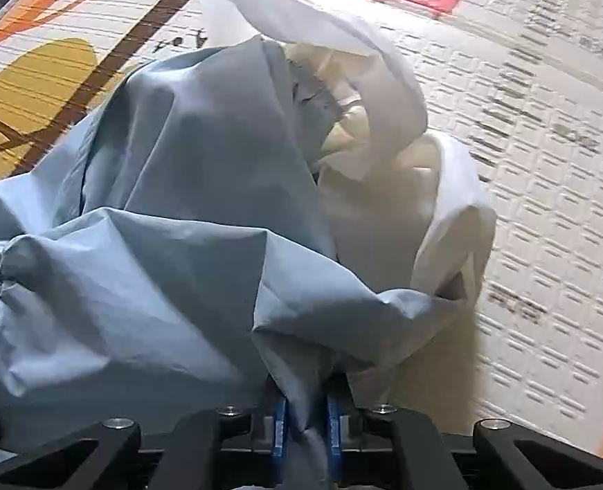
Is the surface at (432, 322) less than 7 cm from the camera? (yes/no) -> no
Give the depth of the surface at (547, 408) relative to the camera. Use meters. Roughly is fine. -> roughly 0.20 m
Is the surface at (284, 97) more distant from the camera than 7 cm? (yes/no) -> yes
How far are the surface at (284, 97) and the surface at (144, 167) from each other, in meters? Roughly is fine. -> roughly 0.05 m
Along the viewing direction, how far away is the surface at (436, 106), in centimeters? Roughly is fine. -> roughly 27 cm
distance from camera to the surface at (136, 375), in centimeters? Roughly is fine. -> roughly 13 cm
